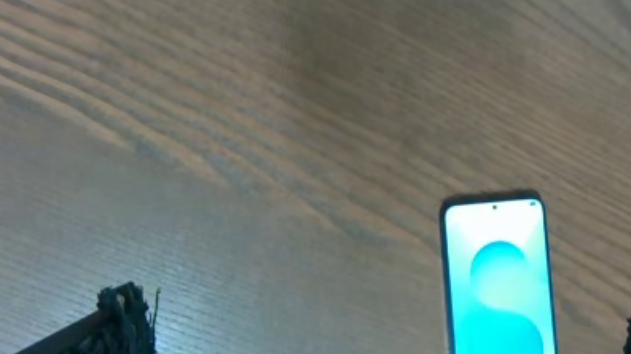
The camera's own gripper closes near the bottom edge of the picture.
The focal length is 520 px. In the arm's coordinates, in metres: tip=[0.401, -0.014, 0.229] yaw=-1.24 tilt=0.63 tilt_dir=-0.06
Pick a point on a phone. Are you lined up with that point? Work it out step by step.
Phone: at (499, 284)
Going straight down, the gripper lands at: (282, 254)
Error right in the picture: about 0.143 m
Error up in the picture: about -0.021 m
Picture right, in the arm's axes = (cos(yaw), sin(yaw)) = (cos(-1.24), sin(-1.24)) = (0.325, -0.946)
Picture up, in the arm's axes = (-sin(yaw), cos(yaw)) = (0.946, 0.325)
Move = error right * picture right + error up * picture up = 0.143 * (0.325, -0.946) + (-0.021) * (0.946, 0.325) = (0.027, -0.142) m
Target = tip + move = (0.401, -0.014) + (0.027, -0.142) = (0.428, -0.156) m
Length of the move = sqrt(0.027^2 + (-0.142)^2) = 0.145 m
Lined up (within 0.02 m)? 0.145 >= 0.02, so no
